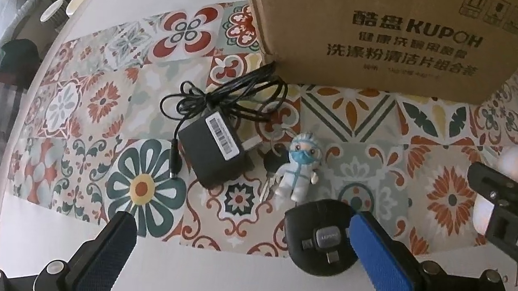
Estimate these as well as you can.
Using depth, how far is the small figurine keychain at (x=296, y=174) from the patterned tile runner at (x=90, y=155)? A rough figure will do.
about 221 mm
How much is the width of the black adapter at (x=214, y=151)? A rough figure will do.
about 42 mm
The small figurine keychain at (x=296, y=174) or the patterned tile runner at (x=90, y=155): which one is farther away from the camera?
the patterned tile runner
